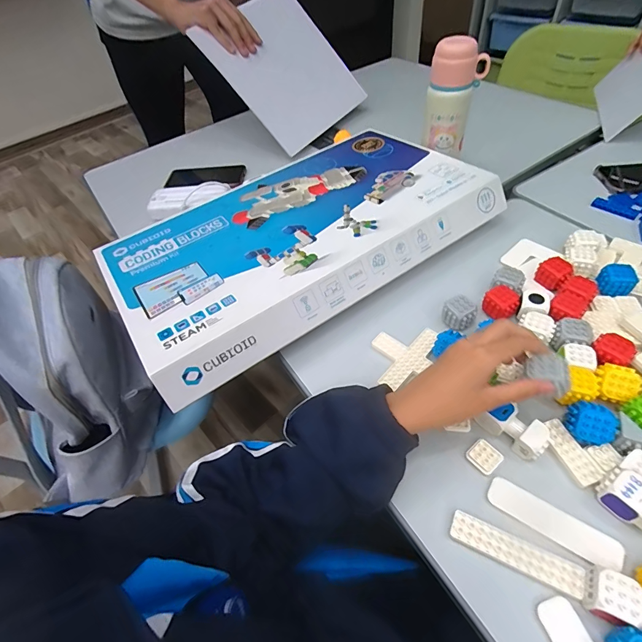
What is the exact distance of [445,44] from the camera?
0.554 m

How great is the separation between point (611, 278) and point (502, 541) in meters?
0.352

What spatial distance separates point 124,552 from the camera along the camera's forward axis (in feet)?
0.690

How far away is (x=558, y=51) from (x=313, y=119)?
0.795 meters

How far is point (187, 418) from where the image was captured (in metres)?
0.733

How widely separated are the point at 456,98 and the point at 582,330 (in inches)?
16.22

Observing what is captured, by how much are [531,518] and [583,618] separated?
7.2 centimetres

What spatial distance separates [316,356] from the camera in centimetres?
47.9

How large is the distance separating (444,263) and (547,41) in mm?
1092

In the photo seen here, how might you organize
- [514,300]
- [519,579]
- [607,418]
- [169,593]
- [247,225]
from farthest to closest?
[247,225] → [514,300] → [607,418] → [519,579] → [169,593]

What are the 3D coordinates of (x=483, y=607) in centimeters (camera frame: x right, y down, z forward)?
(13.0, 23.0, 29.8)

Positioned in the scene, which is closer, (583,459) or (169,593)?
(169,593)

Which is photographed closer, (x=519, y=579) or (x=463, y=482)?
(x=519, y=579)

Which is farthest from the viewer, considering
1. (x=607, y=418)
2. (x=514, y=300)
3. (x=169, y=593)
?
(x=514, y=300)

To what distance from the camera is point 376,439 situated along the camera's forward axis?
1.084 ft

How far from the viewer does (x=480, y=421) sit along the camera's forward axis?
39.3 centimetres

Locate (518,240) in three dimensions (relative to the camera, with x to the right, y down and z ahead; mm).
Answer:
(301, -122, 566)

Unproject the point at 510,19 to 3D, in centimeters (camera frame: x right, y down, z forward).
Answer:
(96.4, -153.3, 189.2)

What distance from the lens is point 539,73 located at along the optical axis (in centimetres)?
115.8

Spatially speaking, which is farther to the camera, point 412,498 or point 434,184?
point 434,184

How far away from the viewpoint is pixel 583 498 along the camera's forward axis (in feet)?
1.122

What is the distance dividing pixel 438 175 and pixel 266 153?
63.5cm

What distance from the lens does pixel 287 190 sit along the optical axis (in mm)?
616
